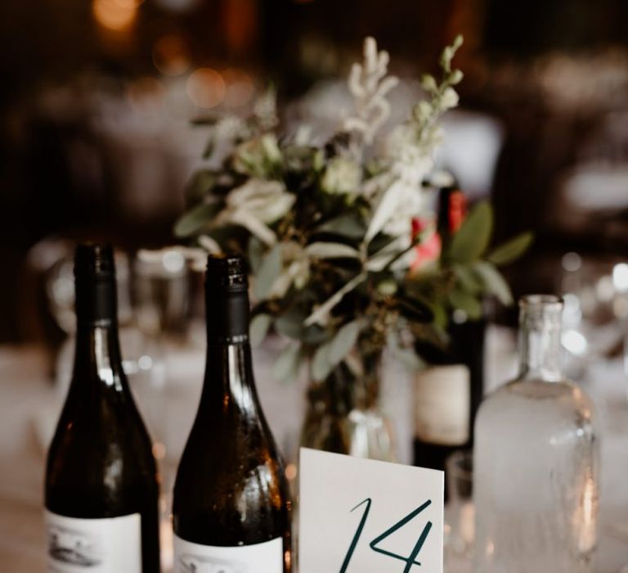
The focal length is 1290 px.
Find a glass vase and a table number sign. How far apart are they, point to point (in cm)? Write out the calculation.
Glass vase: pixel (349, 412), depth: about 120.0 cm
Table number sign: pixel (369, 516), depth: about 94.8 cm
Offset across the image: about 5.3 cm
Depth offset = 120.0 - 94.8 = 25.2 cm
Distance = sqrt(offset across the image^2 + depth offset^2) = sqrt(5.3^2 + 25.2^2) = 25.8 cm
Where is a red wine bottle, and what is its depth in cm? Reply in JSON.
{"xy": [448, 367], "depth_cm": 132.3}
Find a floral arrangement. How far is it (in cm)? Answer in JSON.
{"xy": [344, 226], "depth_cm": 109.9}
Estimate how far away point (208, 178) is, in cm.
118.3
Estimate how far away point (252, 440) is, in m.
1.026
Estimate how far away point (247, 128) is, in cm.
120.6
